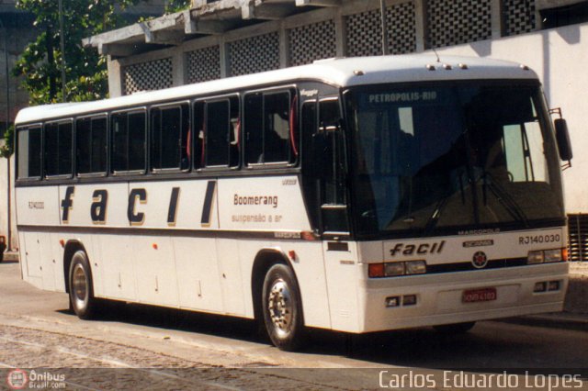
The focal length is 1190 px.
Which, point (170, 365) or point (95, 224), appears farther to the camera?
point (95, 224)

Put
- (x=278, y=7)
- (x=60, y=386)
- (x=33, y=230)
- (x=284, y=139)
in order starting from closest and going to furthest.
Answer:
(x=60, y=386)
(x=284, y=139)
(x=33, y=230)
(x=278, y=7)

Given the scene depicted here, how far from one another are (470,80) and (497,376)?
310 cm

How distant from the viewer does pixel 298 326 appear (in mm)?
11758

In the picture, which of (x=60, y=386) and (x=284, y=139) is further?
(x=284, y=139)

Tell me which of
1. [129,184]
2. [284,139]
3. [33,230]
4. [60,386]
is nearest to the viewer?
[60,386]

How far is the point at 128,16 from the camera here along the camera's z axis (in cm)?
6206

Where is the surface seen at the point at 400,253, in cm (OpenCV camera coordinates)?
(95, 52, 1064)

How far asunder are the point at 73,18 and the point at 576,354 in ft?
121

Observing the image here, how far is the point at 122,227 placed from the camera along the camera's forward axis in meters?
15.7

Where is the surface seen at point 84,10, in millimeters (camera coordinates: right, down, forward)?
(-8015, -7099, 45719)

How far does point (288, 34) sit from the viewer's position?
2431 centimetres

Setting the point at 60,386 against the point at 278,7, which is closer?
the point at 60,386

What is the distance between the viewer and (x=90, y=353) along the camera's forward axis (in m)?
12.4

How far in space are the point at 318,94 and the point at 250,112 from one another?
148cm

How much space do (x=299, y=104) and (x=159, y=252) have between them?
3893 millimetres

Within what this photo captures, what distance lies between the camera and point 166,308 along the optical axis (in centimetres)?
1827

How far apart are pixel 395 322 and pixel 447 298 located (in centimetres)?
53

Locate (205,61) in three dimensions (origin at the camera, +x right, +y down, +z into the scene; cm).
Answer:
(-203, -308, 2727)

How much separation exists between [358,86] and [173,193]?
158 inches

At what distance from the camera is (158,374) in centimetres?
1060

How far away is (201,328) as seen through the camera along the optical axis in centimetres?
1512

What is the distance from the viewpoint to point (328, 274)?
11.2 meters
